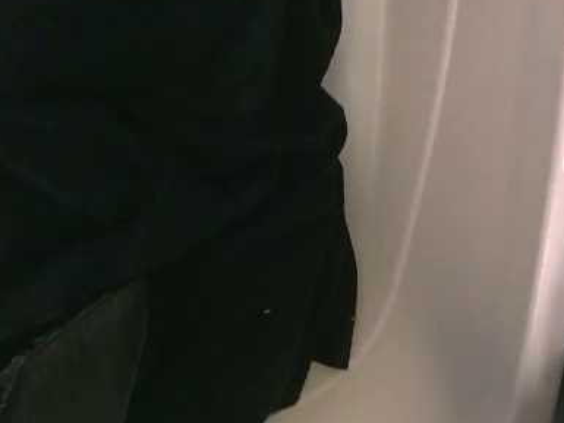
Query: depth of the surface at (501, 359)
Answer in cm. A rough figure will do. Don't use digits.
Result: Ten centimetres
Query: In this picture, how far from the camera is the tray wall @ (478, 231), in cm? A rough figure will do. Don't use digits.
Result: Eleven centimetres
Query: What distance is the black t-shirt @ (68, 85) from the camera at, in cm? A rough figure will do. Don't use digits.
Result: Twelve centimetres
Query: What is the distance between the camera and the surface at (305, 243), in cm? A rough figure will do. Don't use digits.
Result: Fourteen centimetres
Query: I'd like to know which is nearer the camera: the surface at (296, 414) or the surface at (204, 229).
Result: The surface at (204, 229)
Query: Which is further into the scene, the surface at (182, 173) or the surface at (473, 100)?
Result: The surface at (182, 173)
